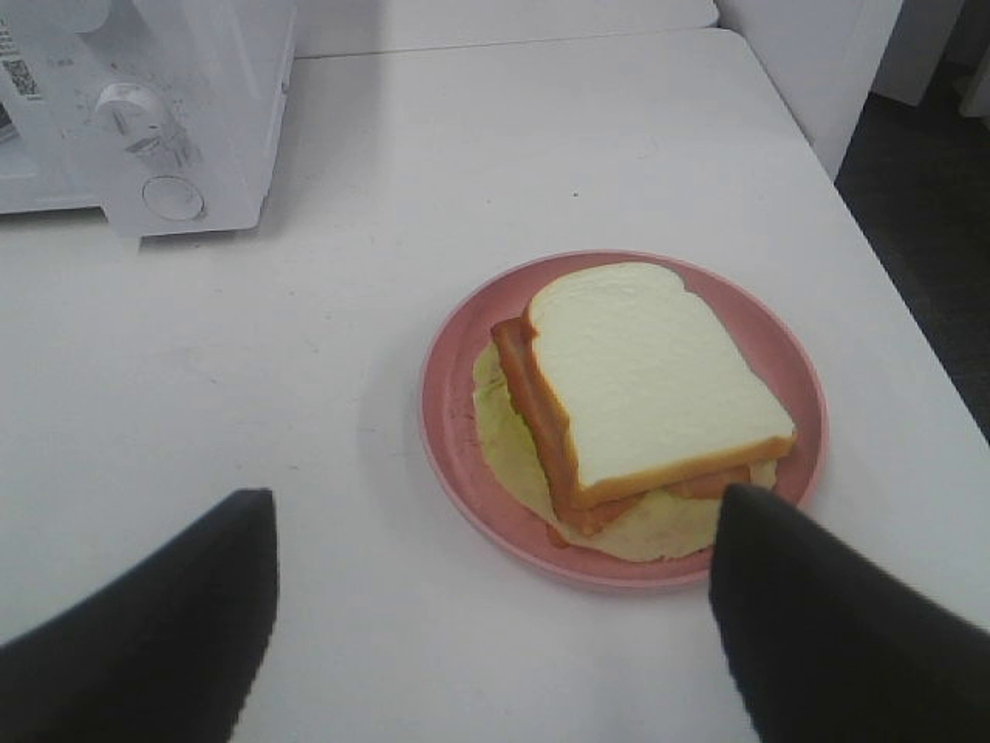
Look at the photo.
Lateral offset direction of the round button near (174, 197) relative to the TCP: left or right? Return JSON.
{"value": "left"}
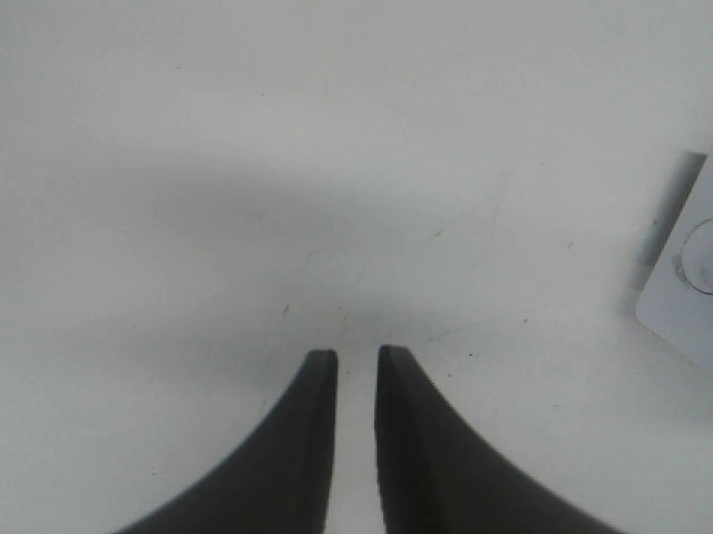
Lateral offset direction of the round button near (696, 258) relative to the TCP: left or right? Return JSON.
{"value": "right"}
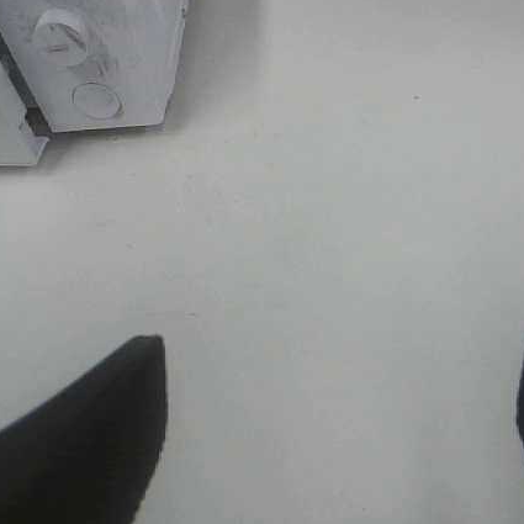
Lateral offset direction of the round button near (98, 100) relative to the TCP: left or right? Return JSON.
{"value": "left"}
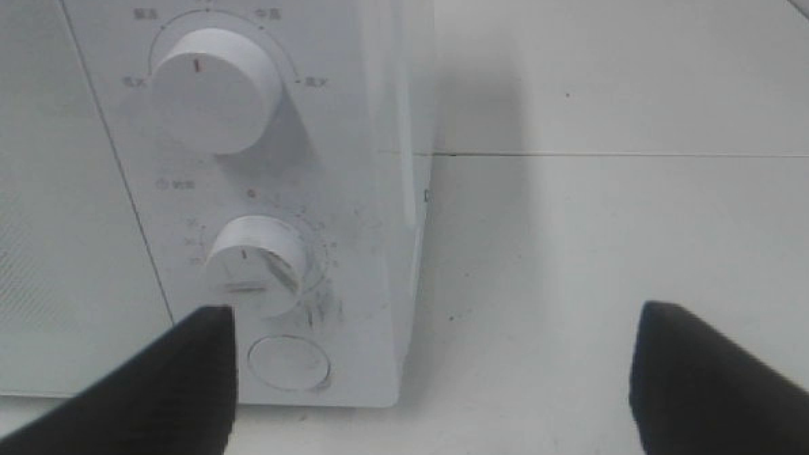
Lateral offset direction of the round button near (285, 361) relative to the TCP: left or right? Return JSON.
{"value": "left"}
